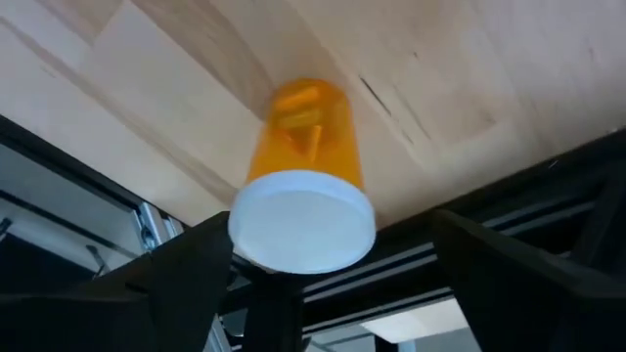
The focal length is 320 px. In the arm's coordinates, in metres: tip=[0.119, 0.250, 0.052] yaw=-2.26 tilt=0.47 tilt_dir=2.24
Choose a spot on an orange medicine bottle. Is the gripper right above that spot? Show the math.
Orange medicine bottle: pixel (300, 221)
Going straight down, the gripper lands at: (347, 121)
Gap right in the picture: about -0.014 m
Gap up in the picture: about 0.009 m (as if seen from straight overhead; perspective puts the point's pixel below the landing spot)
Picture right, in the arm's axes = (cos(yaw), sin(yaw)) = (cos(-2.26), sin(-2.26)) = (-0.636, -0.772)
Picture up, in the arm's axes = (-sin(yaw), cos(yaw)) = (0.772, -0.636)
Move = gap right * picture right + gap up * picture up = -0.014 * (-0.636, -0.772) + 0.009 * (0.772, -0.636) = (0.016, 0.005) m
Target = tip + move = (0.119, 0.250) + (0.016, 0.005) = (0.135, 0.255) m
Distance to move = sqrt(0.016^2 + 0.005^2) = 0.017 m
Lined up (within 0.02 m)? 0.017 < 0.02, so yes
